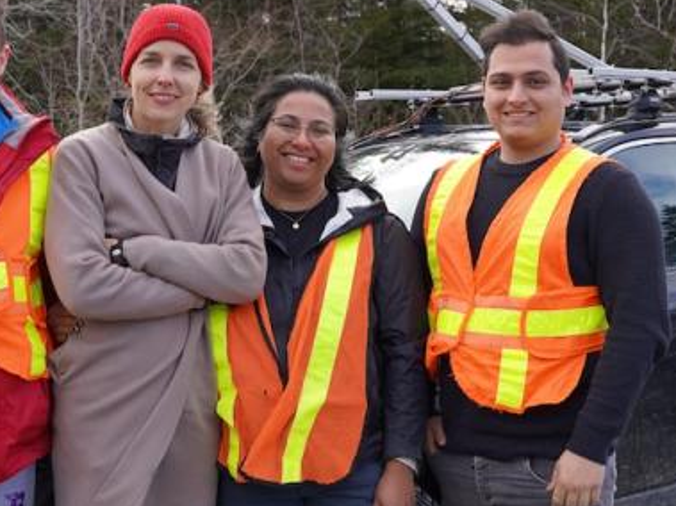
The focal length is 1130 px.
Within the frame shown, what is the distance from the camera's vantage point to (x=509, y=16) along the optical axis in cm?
287

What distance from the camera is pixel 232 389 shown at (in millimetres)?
2736

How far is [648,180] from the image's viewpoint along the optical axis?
385cm

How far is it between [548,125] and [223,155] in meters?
0.79

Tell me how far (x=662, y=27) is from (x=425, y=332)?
18.8 metres

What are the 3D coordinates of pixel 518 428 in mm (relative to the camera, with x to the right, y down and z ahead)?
(429, 420, 2702)

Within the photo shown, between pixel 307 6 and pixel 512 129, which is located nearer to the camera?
pixel 512 129

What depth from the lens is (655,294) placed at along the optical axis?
2578 millimetres

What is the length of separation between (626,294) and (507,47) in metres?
0.68

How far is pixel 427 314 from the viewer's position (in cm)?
293

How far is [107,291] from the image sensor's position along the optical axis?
253 cm

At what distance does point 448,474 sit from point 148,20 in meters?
1.35

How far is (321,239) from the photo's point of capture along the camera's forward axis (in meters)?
2.80

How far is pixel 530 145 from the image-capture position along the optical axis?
2810 mm

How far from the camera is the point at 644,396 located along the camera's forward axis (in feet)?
11.7

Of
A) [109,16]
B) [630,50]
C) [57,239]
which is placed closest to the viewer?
[57,239]

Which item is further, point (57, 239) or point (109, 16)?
point (109, 16)

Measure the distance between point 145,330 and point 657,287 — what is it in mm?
1180

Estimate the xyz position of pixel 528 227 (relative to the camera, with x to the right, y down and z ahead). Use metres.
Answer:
(0.45, -0.06, 2.68)

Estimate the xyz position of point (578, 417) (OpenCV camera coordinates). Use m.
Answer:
(0.55, 0.38, 2.61)

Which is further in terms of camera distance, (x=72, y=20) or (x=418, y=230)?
(x=72, y=20)

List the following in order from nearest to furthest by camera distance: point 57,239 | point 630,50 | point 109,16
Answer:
point 57,239 → point 109,16 → point 630,50

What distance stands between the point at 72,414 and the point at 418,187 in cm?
153
